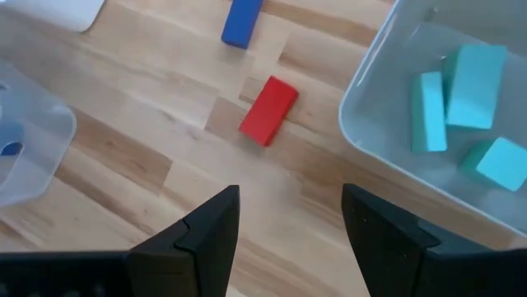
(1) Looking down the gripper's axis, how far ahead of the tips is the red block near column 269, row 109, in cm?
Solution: approximately 15.1 cm
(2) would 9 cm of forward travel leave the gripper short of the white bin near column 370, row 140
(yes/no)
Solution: yes
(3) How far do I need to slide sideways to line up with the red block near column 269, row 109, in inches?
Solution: left: 0.4 in
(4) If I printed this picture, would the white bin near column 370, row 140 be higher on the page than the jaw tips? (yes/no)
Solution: yes
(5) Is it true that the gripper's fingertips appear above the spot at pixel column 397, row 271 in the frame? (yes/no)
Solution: yes
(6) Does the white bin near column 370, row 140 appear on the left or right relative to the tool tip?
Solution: right
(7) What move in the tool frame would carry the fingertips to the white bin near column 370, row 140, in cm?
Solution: right: 8.2 cm / down: 2.3 cm / forward: 13.6 cm
